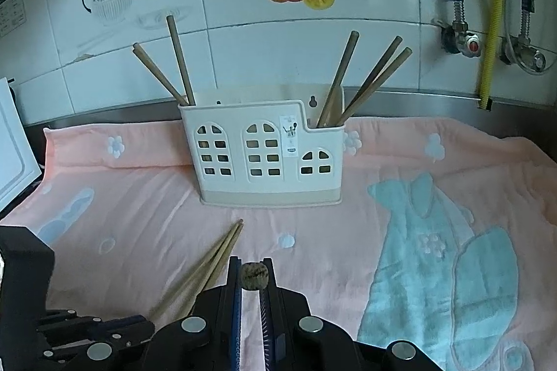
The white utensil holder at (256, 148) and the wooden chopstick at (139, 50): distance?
17.6 centimeters.
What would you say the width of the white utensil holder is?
18.6 centimeters.
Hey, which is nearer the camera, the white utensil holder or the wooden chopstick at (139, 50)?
The wooden chopstick.
